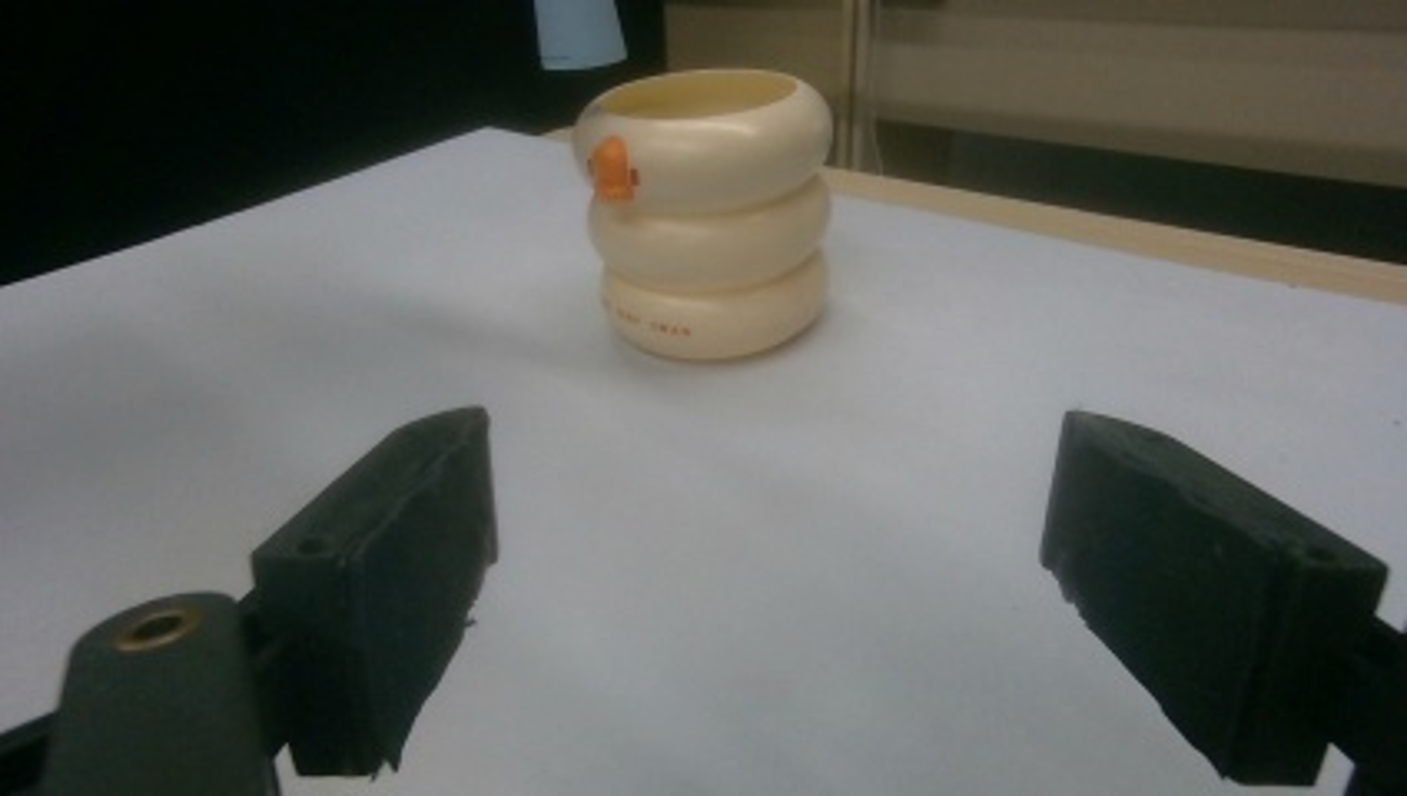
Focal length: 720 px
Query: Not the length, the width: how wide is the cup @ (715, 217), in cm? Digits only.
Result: 9.6
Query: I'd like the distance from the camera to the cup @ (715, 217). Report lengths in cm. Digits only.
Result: 26.9
